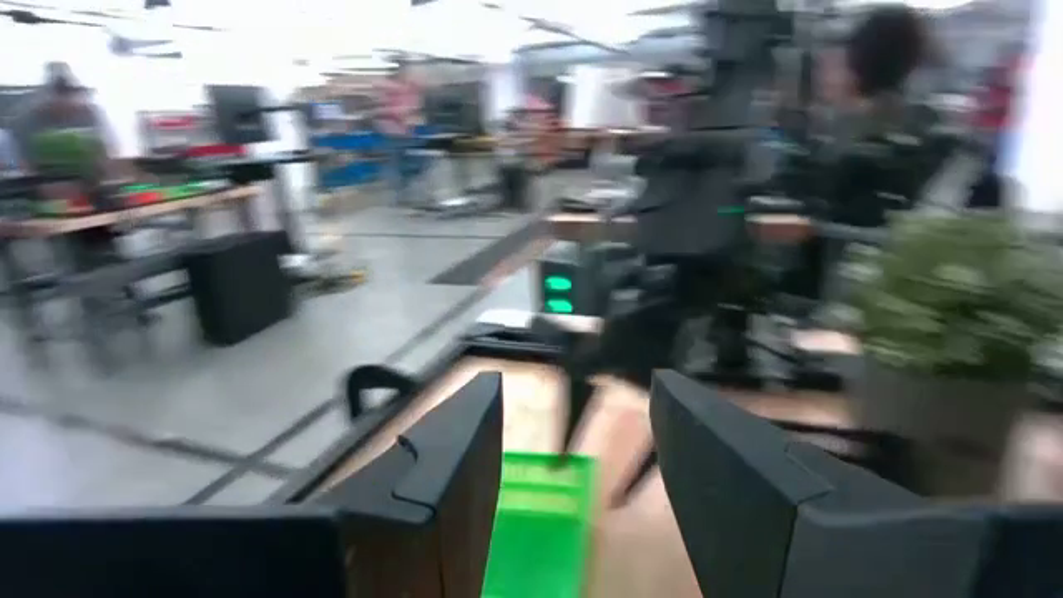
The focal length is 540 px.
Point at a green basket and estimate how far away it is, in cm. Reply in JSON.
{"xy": [540, 540], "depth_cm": 43.4}
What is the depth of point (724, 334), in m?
0.67
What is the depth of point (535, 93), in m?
5.28
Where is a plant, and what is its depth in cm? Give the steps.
Position in the image: (950, 313)
Endpoints: (949, 215), (949, 376)
Apparent size = 376 − 215 = 161 px
Real size ≈ 13.0 cm
Depth = focal length × real size / apparent size = 540 × 13.0 / 161 = 43.6 cm
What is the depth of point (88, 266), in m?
2.91
